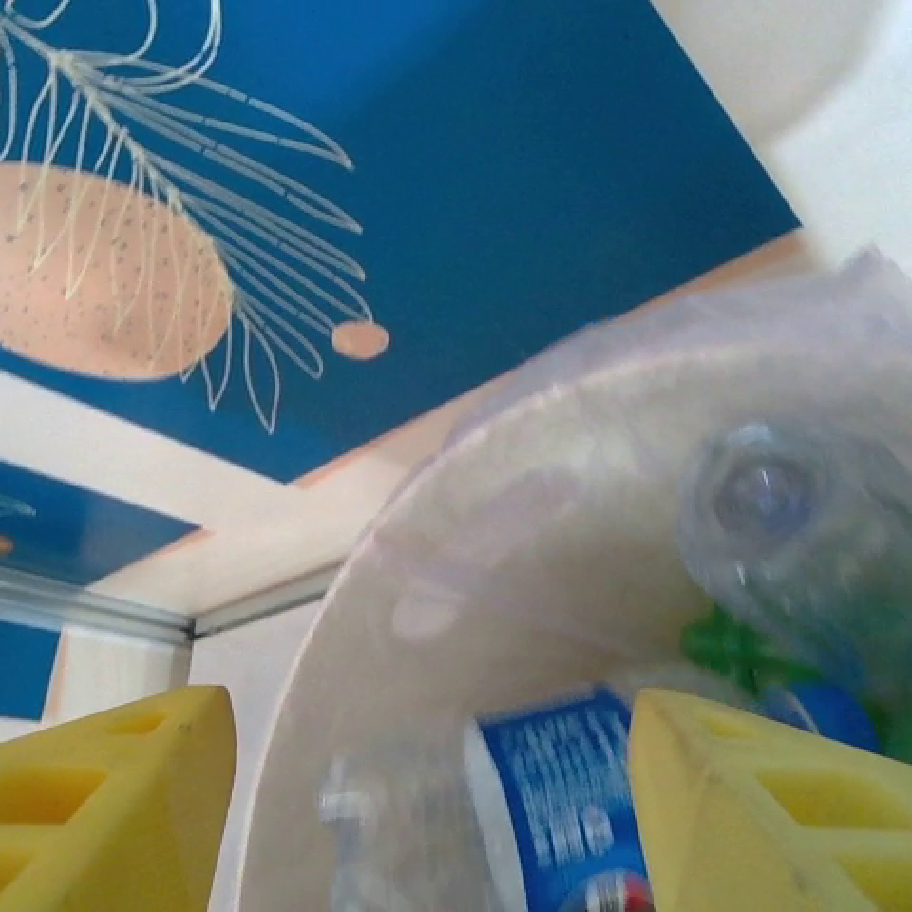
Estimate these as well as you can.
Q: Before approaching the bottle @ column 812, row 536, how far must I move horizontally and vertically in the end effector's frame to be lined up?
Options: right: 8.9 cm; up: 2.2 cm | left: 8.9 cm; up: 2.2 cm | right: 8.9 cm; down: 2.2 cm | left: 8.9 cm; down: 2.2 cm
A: right: 8.9 cm; down: 2.2 cm
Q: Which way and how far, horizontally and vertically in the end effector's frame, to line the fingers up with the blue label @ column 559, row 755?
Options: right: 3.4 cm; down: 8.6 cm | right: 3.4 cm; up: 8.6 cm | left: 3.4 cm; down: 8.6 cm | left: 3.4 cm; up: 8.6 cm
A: right: 3.4 cm; down: 8.6 cm
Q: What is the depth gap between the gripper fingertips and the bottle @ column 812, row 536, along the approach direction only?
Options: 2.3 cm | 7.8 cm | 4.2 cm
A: 7.8 cm
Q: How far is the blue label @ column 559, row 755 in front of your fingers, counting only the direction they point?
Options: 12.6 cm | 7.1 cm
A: 7.1 cm
